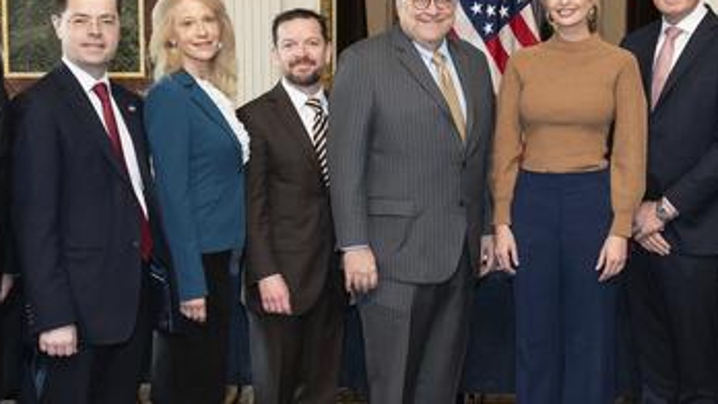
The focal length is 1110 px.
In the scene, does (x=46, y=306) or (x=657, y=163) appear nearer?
(x=46, y=306)

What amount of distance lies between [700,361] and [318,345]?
1106 millimetres

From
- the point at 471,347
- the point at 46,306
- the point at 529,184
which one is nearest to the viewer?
the point at 46,306

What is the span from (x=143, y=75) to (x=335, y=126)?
3.23 m

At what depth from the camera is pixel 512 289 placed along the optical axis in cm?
339

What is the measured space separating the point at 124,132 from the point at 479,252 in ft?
3.41

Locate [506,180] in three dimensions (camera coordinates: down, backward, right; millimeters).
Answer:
(-60, -3057, 410)

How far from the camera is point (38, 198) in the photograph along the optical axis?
2529mm

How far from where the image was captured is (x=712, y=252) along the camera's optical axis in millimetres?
3075

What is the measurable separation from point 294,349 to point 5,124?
1026 millimetres

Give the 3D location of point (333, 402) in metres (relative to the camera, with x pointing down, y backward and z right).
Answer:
(0.59, -3.28, -0.08)

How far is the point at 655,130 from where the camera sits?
3118 millimetres

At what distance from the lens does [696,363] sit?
3138 mm

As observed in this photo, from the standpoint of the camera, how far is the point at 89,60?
8.67ft

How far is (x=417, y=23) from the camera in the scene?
2.99 metres

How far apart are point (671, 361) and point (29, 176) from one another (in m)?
1.87

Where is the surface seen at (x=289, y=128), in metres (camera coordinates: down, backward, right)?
(-0.20, -3.06, -0.19)

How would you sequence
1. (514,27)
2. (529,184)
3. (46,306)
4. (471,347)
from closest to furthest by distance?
(46,306)
(529,184)
(471,347)
(514,27)

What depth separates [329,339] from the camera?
3.25m

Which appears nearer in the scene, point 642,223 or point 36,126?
point 36,126

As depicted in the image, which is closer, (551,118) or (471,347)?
(551,118)

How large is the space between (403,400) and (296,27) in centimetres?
108

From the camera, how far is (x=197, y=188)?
9.52 ft
